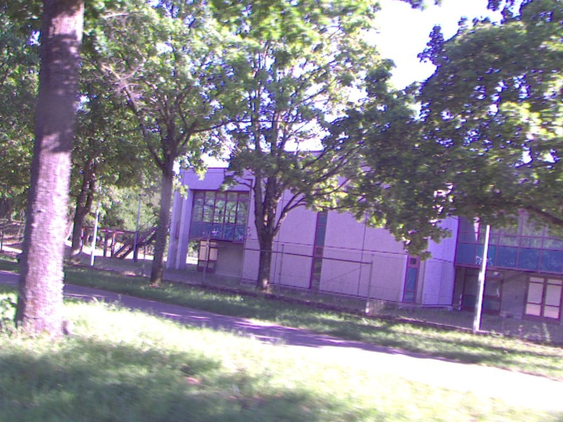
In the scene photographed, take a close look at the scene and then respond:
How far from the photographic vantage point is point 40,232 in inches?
254

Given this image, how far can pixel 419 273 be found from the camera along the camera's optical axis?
28374mm

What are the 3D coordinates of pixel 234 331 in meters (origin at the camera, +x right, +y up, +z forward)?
(-0.74, -1.81, 8.47)

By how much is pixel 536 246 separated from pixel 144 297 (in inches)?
1037

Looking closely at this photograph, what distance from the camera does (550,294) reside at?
30591 mm

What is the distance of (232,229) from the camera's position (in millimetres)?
41827

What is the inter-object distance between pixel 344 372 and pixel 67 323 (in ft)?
13.7

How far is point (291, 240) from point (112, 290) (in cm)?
1925

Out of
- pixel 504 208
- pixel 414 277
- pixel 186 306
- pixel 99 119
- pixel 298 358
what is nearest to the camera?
pixel 298 358

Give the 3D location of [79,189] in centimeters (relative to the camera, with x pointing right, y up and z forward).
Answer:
(-933, 90, 2588)

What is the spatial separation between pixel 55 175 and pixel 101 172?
2300cm

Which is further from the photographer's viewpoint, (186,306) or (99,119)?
(99,119)

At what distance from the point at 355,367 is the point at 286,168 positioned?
10640 mm

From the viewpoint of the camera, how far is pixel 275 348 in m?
7.66

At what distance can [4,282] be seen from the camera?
13335mm

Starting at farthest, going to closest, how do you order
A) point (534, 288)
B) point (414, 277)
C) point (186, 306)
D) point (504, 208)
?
point (534, 288)
point (414, 277)
point (504, 208)
point (186, 306)

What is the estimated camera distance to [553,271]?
28575 mm

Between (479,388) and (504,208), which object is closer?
(479,388)

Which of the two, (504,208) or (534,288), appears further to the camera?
(534,288)

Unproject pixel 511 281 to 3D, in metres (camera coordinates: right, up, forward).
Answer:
(13.55, -4.01, 31.75)

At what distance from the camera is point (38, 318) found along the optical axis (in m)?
6.33

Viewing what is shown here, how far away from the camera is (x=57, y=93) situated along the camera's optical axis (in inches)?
259

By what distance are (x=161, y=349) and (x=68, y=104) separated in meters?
3.04
